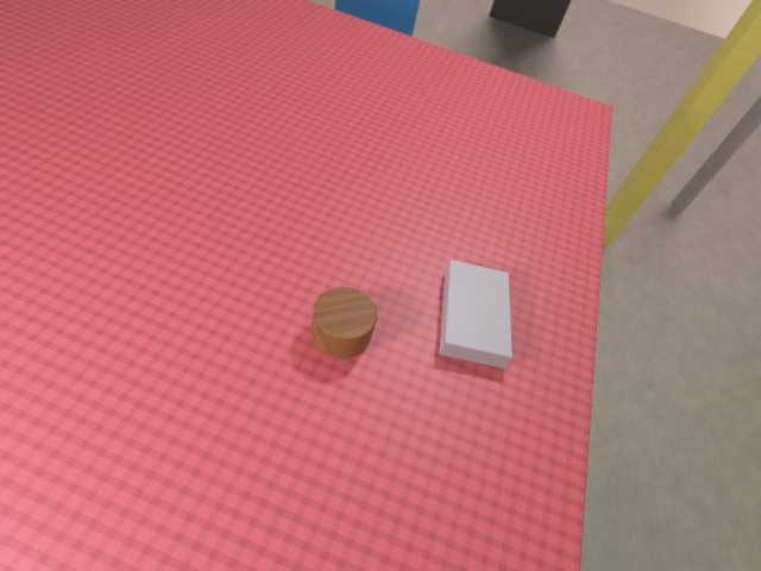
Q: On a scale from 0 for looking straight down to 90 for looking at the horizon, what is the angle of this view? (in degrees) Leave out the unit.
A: 40
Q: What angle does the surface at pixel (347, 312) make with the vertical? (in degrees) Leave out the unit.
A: 90
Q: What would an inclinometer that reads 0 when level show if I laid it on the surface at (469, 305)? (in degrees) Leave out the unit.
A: 0
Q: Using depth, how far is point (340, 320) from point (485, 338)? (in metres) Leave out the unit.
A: 0.153
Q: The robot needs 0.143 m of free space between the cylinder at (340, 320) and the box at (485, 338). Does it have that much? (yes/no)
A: No
